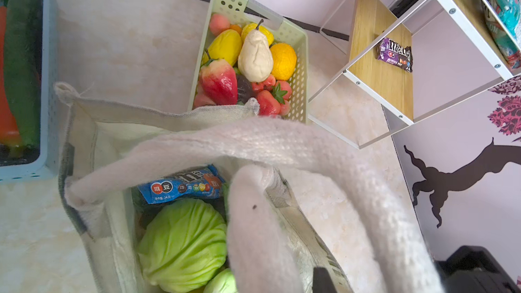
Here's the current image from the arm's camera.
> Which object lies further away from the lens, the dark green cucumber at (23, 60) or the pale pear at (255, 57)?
the pale pear
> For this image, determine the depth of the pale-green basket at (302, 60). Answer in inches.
approx. 20.1 inches
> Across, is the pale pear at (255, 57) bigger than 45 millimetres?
yes
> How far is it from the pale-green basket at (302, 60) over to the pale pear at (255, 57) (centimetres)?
approx. 12.9 centimetres
